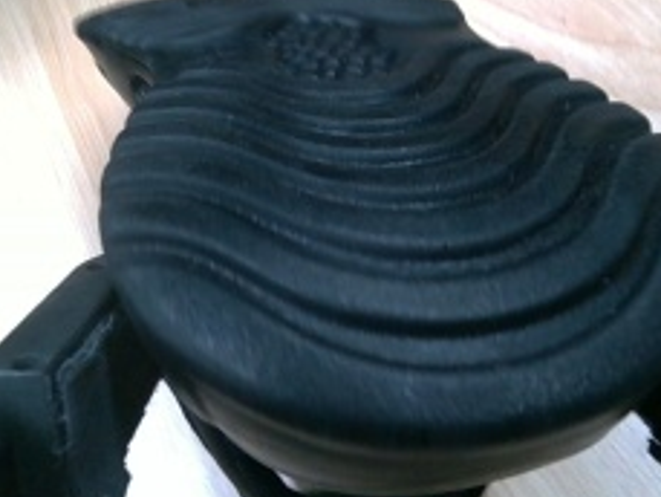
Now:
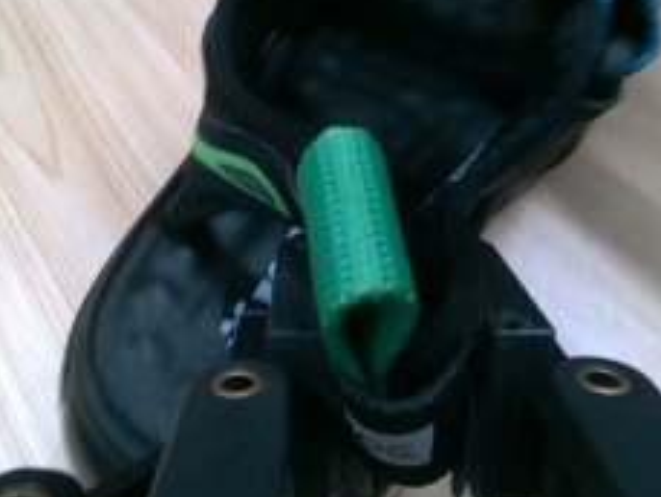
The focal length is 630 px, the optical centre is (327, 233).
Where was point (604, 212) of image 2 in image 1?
out of view
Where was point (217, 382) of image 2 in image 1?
on the gripper
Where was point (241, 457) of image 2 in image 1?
on the gripper
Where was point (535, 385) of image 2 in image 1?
on the gripper
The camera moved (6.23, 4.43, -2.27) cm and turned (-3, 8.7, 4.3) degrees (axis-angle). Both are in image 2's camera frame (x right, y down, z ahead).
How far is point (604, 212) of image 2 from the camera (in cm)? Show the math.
Match in image 1: out of view, so can't triangulate
Estimated depth ≈ 16.2 cm
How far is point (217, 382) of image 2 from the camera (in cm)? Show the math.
Match in image 1: it moves with the camera, so can't triangulate
Estimated depth ≈ 7.0 cm
